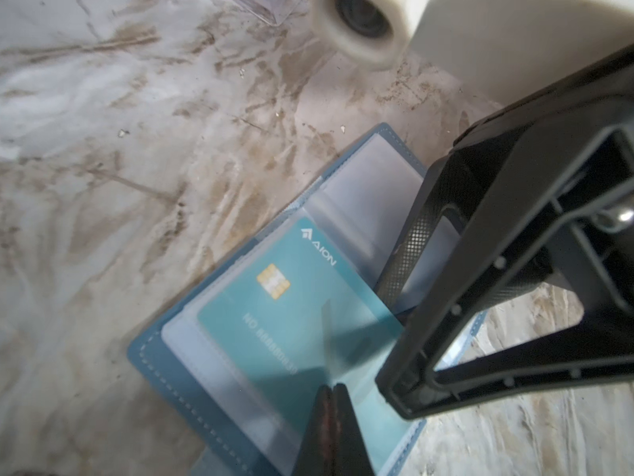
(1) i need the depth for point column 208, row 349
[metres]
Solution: 0.093 m
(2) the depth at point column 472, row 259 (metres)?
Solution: 0.065 m
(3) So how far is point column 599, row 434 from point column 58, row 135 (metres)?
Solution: 0.288 m
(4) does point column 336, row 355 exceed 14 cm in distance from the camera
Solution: no
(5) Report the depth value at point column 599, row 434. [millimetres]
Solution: 131 mm
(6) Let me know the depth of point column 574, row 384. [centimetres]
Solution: 6.4 cm
